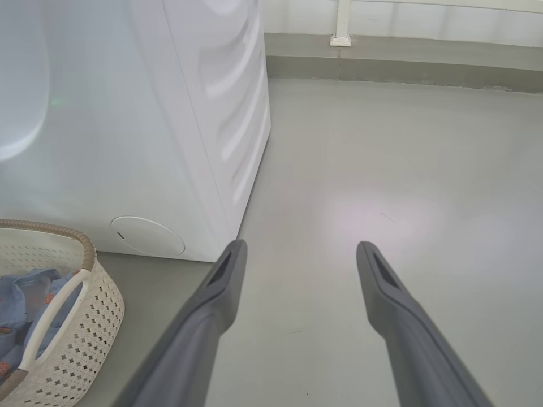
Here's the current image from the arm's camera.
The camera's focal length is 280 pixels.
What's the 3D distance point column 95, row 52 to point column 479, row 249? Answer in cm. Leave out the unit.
57.3
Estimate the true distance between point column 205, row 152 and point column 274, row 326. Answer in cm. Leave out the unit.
25.5
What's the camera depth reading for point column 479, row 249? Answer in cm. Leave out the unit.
44.0
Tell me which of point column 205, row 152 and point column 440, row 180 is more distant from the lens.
point column 440, row 180
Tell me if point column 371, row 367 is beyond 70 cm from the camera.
nope
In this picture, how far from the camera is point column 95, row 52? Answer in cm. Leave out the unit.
21.6
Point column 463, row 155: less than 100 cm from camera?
yep
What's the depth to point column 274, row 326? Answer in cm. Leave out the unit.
39.3
